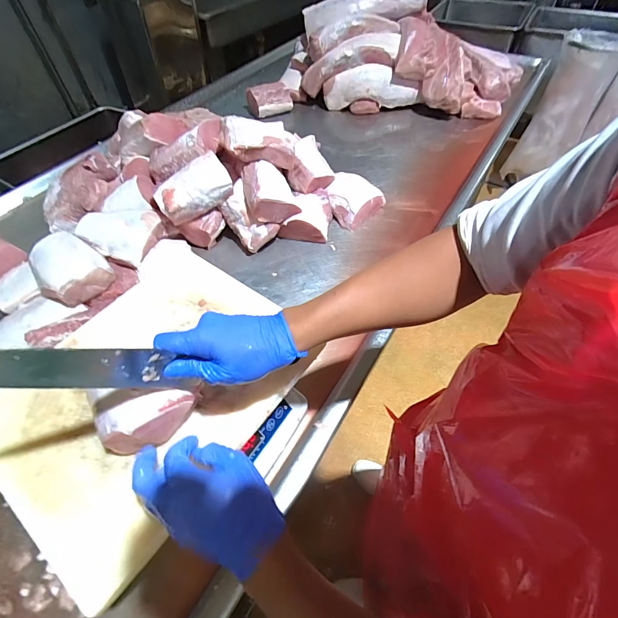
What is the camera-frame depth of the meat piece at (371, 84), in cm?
123.4
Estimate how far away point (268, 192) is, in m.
0.766
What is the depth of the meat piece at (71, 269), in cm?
70.9
